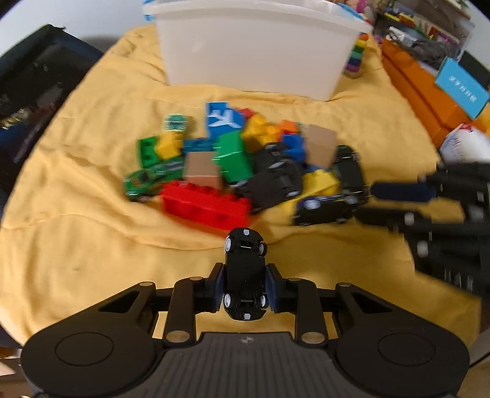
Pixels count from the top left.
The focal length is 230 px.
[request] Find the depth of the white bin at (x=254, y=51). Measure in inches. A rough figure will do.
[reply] 8 in.
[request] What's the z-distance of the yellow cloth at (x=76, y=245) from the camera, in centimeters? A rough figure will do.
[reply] 16 cm.
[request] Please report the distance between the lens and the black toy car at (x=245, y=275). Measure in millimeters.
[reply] 133 mm.
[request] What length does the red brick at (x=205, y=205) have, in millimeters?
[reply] 73 mm.
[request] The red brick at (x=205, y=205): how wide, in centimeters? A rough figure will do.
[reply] 3 cm.
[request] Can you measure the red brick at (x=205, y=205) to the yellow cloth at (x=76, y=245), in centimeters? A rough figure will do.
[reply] 12 cm.
